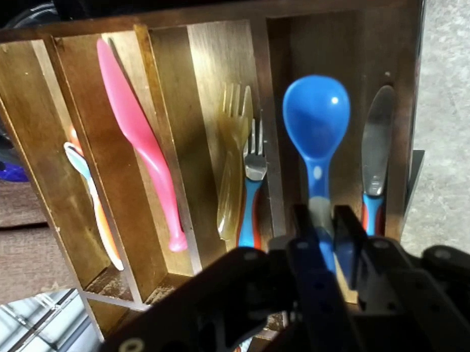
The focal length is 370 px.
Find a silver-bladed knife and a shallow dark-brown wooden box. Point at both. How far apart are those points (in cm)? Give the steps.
Silver-bladed knife: at (378, 143), depth ≈ 21.5 cm
Shallow dark-brown wooden box: at (178, 86), depth ≈ 23.9 cm
Offset across the image ≈ 12.8 cm
Depth offset = 23.9 − 21.5 = 2.4 cm
Straight-line distance = √(offset across the image² + depth offset²) = √(12.8² + 2.4²) = 13.0 cm
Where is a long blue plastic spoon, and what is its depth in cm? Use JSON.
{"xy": [318, 156], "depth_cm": 15.8}
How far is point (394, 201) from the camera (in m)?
0.220
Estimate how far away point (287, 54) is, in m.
0.213
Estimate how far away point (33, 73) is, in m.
0.297
